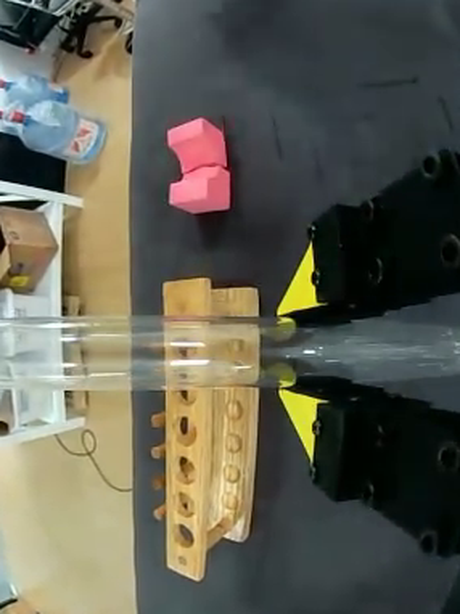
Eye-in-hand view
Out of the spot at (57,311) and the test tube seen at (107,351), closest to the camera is the test tube seen at (107,351).
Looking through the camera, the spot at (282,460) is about eleven inches away.
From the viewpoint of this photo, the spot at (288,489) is eleven inches away.
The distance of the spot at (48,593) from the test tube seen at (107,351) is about one hundred thirty-five inches.
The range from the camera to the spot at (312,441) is three inches.
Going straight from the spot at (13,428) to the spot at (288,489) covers fifty-five inches.
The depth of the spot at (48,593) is seventy-four inches.
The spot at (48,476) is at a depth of seventy inches.
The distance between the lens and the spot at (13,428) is forty-seven inches.
